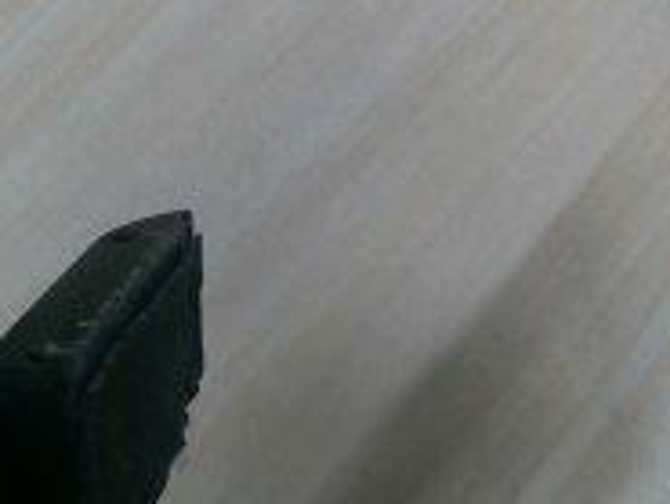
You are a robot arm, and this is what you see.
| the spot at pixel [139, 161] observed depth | 5.6 inches |
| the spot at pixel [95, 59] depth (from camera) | 5.8 inches |
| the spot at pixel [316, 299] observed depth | 5.4 inches |
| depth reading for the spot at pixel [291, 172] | 5.6 inches |
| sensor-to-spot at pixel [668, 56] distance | 5.6 inches |
